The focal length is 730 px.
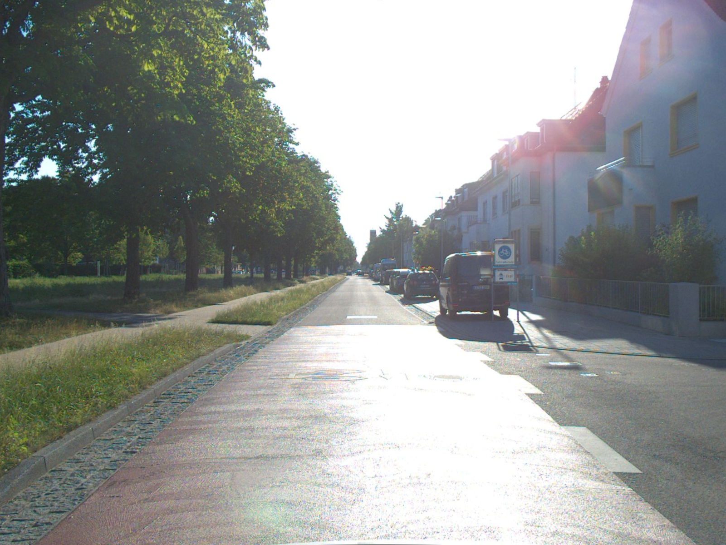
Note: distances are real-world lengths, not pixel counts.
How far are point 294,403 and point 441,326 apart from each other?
12.2 m

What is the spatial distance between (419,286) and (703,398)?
30.0 m

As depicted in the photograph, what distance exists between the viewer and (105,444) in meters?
6.46

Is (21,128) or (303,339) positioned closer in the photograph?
(303,339)

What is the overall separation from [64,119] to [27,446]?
57.8ft

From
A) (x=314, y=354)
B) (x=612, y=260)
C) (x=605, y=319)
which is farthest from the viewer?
(x=612, y=260)

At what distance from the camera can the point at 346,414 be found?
24.3ft

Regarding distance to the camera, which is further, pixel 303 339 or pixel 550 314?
pixel 550 314

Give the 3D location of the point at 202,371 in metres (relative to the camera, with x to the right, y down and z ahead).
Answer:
(-2.31, 1.36, 10.61)

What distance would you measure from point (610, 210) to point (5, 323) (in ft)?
65.4

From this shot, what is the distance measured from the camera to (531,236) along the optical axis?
4341cm

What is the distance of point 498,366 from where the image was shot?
1107 centimetres

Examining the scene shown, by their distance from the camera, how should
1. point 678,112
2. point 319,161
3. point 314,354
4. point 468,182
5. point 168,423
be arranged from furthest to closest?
1. point 468,182
2. point 319,161
3. point 678,112
4. point 314,354
5. point 168,423

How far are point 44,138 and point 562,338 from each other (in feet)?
59.6

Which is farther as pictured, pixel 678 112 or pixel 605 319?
pixel 678 112

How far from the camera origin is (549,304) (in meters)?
26.9

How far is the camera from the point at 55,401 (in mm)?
7490

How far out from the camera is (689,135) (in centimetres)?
2223

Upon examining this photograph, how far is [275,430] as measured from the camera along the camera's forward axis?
22.1ft

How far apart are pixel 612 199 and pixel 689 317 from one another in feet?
33.9

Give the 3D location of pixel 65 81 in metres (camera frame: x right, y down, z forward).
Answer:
(-6.70, -4.09, 16.59)

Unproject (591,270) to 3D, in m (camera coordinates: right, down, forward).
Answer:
(6.76, -0.06, 21.51)

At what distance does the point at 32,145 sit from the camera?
2464 cm
